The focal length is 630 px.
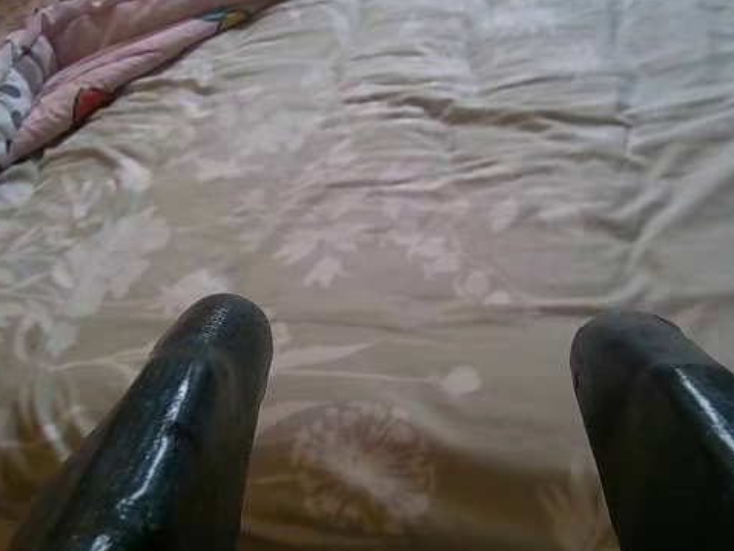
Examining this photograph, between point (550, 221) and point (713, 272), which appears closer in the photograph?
point (713, 272)

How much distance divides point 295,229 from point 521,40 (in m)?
0.31

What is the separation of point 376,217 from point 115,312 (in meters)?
0.21

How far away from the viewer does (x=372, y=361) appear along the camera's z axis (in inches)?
15.60

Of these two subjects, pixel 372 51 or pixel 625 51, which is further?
pixel 372 51

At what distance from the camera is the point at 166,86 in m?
0.72

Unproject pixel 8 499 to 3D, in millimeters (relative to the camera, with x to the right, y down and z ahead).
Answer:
(-267, 167, 454)

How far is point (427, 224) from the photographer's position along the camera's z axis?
47.1cm

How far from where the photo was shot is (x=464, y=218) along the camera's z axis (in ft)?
1.53

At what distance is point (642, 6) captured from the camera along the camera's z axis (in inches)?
24.05

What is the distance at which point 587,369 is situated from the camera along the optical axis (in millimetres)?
96

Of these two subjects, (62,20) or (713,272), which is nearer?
(713,272)

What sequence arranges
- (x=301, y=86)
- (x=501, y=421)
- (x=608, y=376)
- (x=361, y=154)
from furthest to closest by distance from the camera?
1. (x=301, y=86)
2. (x=361, y=154)
3. (x=501, y=421)
4. (x=608, y=376)

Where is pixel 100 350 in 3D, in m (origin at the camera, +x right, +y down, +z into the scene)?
(-0.197, 0.056, 0.456)

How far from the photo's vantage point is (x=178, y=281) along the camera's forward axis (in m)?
0.49

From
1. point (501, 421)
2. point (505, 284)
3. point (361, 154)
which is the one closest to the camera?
point (501, 421)

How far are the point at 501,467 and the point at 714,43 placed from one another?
0.44 meters

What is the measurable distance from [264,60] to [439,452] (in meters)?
0.52

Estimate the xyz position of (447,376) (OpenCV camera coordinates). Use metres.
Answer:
(0.048, 0.062, 0.376)

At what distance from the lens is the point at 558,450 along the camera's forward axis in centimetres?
33.3

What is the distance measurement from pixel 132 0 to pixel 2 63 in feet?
0.57

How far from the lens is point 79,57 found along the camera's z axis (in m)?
0.76

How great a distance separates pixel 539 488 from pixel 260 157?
39.0 cm
